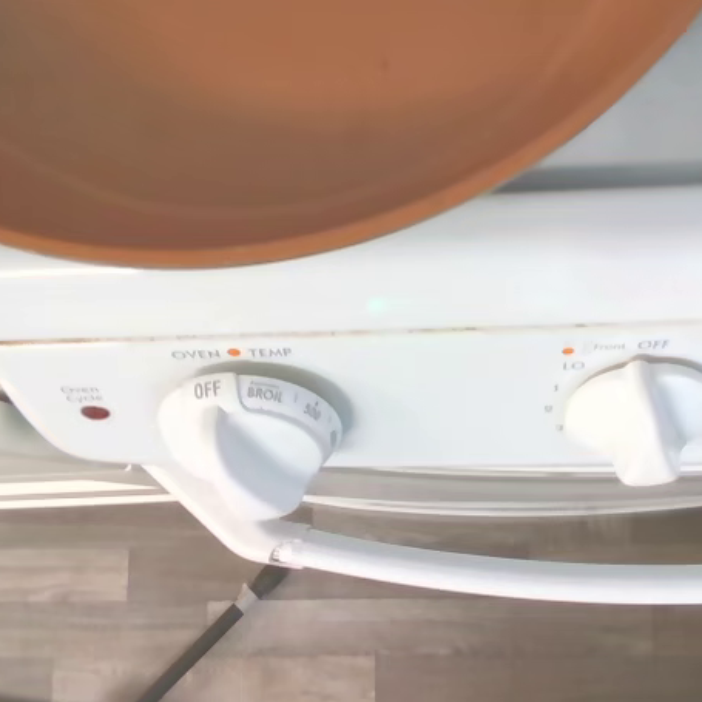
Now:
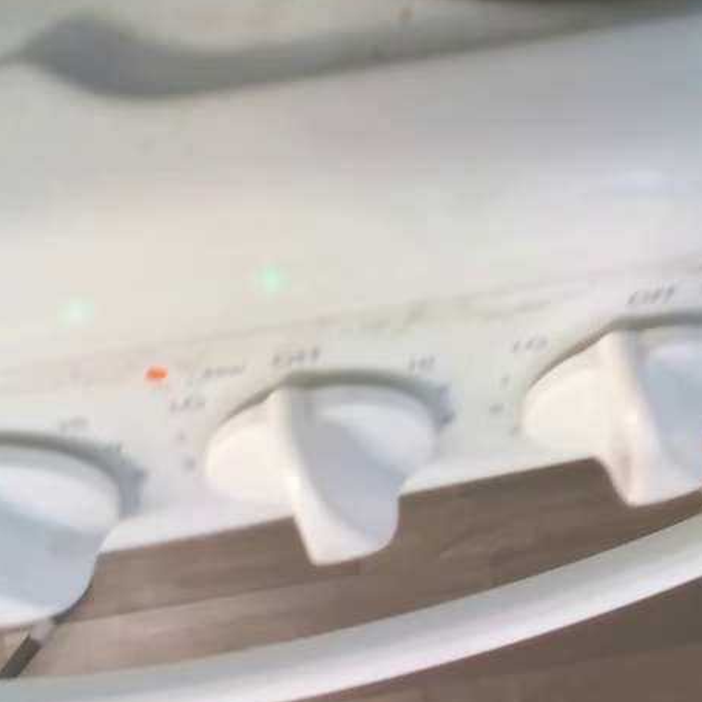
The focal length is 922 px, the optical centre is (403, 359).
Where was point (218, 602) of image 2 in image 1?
[398, 602]
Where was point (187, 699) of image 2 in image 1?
[638, 589]
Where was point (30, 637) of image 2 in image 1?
[233, 606]
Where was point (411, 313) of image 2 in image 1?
out of view
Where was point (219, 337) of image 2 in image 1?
out of view
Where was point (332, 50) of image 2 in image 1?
out of view
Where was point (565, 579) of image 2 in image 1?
out of view
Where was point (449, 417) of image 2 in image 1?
out of view
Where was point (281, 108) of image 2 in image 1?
out of view
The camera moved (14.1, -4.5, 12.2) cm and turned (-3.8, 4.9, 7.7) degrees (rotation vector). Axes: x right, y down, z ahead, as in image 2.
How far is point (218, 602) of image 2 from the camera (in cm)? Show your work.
In image 1: (398, 602)
Lens distortion: small
With the camera's turn undone = (398, 602) rotated by (3.8, -4.9, -7.7) degrees = (348, 542)
Parallax in x = 348 − 218 = 130 px
Pixels from centre = 348 − 403 = -55 px
Depth = (focal length × move right − pixels from centre × move ahead) ÷ parallax = (922 × 14.1 − (-55) × 12.2) ÷ 130 = (13000.2 − (-671)) ÷ 130 = 13671.2 ÷ 130 = 105.2 cm
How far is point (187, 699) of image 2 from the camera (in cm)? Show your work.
In image 1: (638, 589)
Lens distortion: small
With the camera's turn undone = (638, 589) rotated by (3.8, -4.9, -7.7) degrees = (577, 494)
Parallax in x = 577 − 187 = 390 px
Pixels from centre = 577 − 403 = 174 px
Depth = (focal length × move right − pixels from centre × move ahead) ÷ parallax = (922 × 14.1 − 174 × 12.2) ÷ 390 = (13000.2 − 2122.8) ÷ 390 = 10877.4 ÷ 390 = 27.9 cm
